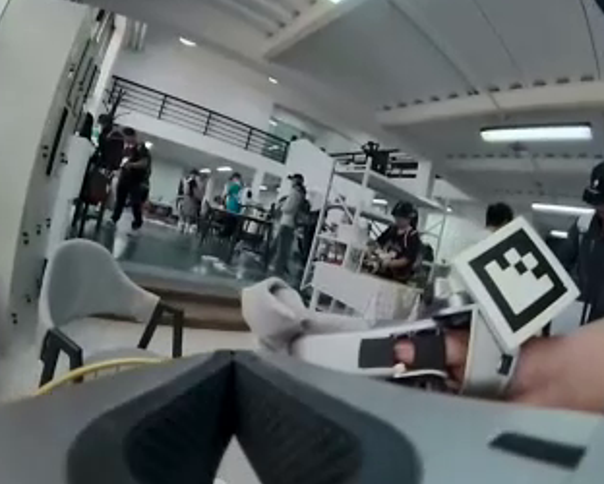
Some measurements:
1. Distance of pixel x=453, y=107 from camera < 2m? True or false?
False.
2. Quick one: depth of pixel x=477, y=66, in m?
About 2.45m.
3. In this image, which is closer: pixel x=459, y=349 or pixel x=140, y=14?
Pixel x=459, y=349.
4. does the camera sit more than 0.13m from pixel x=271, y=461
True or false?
False.
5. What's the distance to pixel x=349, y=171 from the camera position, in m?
About 3.55m.
